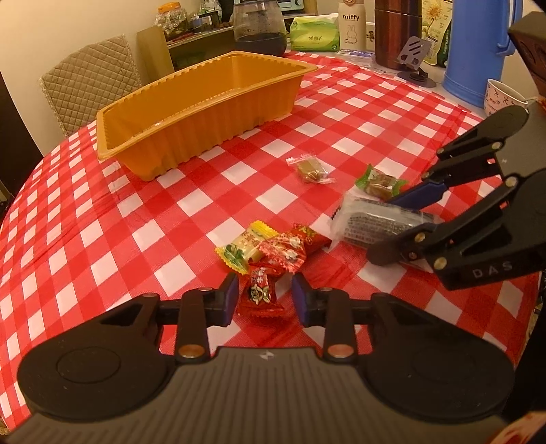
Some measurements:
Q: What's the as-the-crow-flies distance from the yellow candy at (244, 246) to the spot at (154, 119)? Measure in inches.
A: 12.0
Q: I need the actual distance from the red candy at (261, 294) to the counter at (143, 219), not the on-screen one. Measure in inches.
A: 5.8
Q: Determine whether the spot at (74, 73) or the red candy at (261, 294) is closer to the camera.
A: red candy at (261, 294)
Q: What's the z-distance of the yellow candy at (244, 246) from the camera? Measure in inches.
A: 7.2
